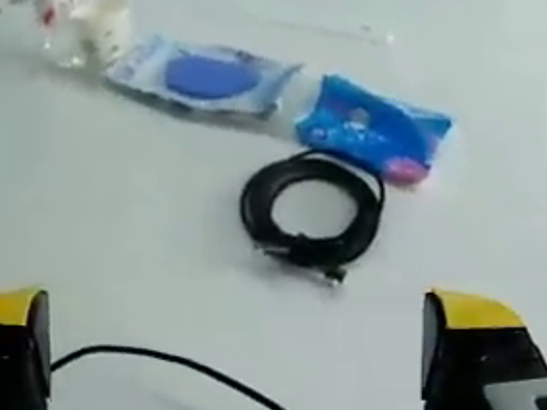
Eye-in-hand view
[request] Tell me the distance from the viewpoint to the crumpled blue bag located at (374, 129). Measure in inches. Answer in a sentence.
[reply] The crumpled blue bag located at (374, 129) is at a depth of 14.3 in.
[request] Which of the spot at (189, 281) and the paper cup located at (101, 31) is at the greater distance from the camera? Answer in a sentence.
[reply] Between the spot at (189, 281) and the paper cup located at (101, 31), the more distant from the lens is the paper cup located at (101, 31).
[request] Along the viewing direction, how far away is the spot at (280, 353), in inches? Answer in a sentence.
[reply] The spot at (280, 353) is at a depth of 9.4 in.
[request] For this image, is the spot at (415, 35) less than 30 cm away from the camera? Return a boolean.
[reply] False
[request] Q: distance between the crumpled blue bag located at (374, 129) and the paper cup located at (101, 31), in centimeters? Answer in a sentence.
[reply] A string stretched from the crumpled blue bag located at (374, 129) to the paper cup located at (101, 31) would measure 31.4 cm.
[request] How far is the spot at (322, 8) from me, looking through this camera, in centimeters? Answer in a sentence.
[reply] In this image, the depth of the spot at (322, 8) is roughly 58.4 cm.
